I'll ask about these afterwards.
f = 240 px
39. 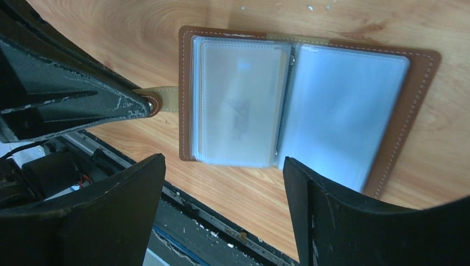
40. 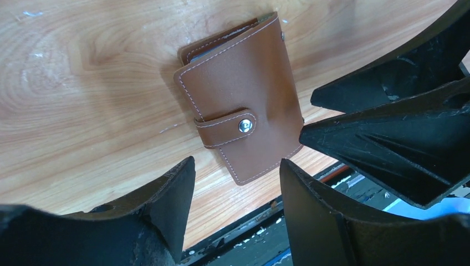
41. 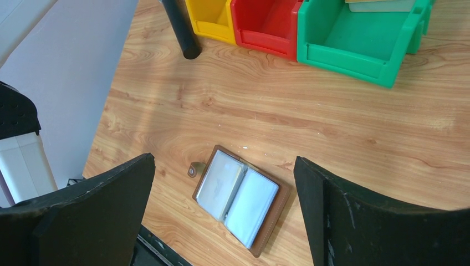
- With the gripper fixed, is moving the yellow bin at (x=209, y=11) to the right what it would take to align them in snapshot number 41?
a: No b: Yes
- b
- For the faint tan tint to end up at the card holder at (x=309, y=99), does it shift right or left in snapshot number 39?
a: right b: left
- a
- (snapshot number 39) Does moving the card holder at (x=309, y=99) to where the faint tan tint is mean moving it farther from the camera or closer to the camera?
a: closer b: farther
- b
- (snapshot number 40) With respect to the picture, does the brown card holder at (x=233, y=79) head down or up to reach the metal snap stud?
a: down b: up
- a
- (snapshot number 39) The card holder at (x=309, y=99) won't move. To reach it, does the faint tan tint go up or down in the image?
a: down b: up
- a
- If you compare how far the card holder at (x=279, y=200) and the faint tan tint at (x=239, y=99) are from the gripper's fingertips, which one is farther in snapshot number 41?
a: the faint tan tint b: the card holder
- a
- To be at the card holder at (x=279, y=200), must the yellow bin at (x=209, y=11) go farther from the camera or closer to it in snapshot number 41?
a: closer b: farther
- a
